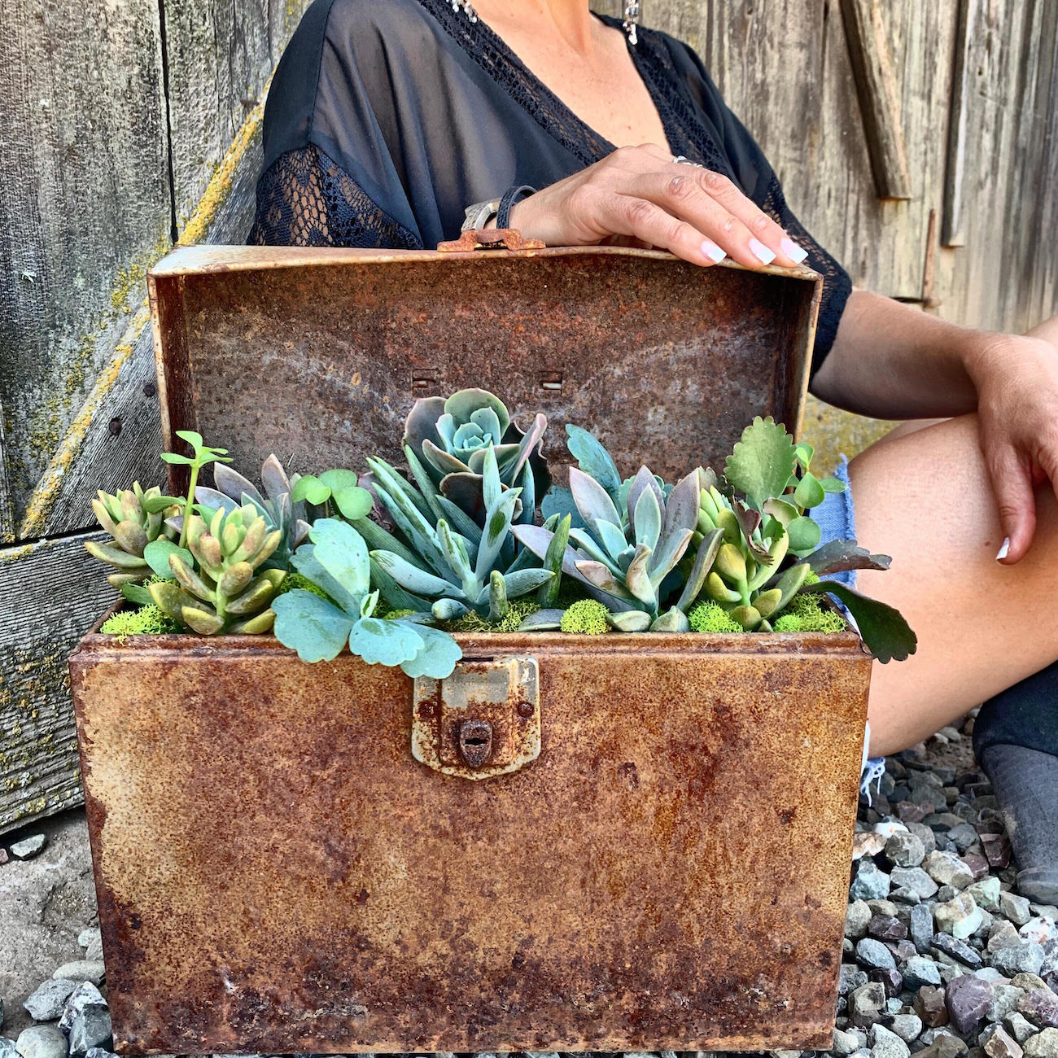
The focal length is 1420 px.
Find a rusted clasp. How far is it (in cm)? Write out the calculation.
Location: (478, 718)
Endpoints: (412, 748), (539, 690)
Size in the image = √((539 − 412)² + (748 − 690)²) = 140 px
Real size ≈ 5.2 cm
Depth = focal length × real size / size in the image = 1420 × 5.2 / 140 = 52.7 cm
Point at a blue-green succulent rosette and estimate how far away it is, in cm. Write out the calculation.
Location: (465, 448)
Endpoints: (408, 417), (549, 486)
Size in the image = √((549 − 408)² + (486 − 417)²) = 157 px
Real size ≈ 6.3 cm
Depth = focal length × real size / size in the image = 1420 × 6.3 / 157 = 57.0 cm
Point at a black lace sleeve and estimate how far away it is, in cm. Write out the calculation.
Location: (819, 264)
Endpoints: (772, 176), (832, 345)
Size in the image = √((832 − 772)² + (345 − 176)²) = 179 px
Real size ≈ 11.1 cm
Depth = focal length × real size / size in the image = 1420 × 11.1 / 179 = 88.1 cm
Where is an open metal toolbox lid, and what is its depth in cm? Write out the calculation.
Location: (487, 334)
Endpoints: (159, 344), (810, 349)
Size in the image = √((810 − 159)² + (349 − 344)²) = 651 px
Real size ≈ 31.6 cm
Depth = focal length × real size / size in the image = 1420 × 31.6 / 651 = 68.9 cm
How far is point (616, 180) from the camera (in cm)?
65.5
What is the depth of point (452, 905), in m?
0.544
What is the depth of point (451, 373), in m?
0.695
